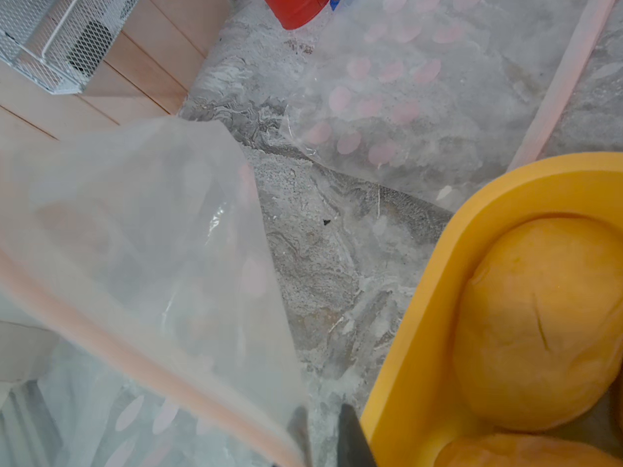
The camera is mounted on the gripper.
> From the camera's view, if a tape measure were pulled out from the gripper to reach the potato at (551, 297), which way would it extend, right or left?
right
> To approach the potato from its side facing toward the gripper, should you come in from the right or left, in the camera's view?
left
